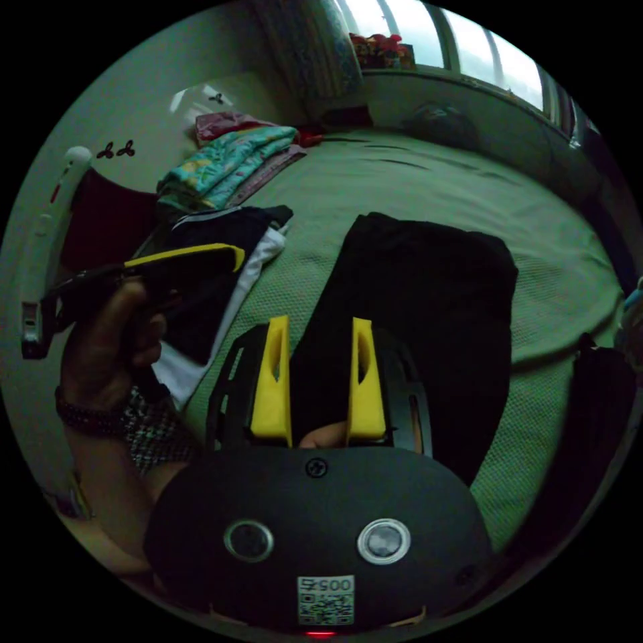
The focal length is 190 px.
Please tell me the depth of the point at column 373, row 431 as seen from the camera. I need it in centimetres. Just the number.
6.1
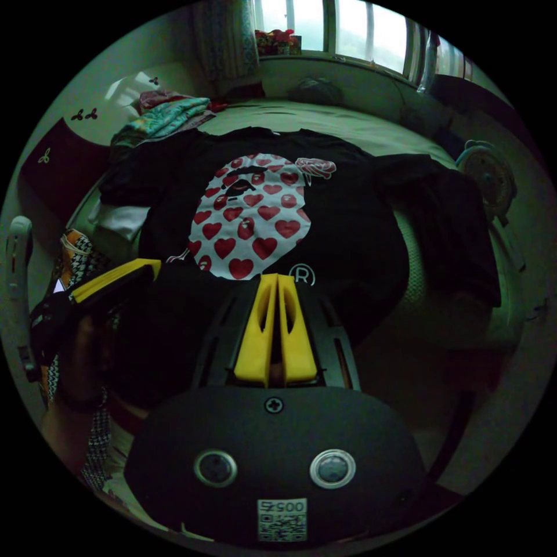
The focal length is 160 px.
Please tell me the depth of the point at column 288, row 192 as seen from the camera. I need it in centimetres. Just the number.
31.0
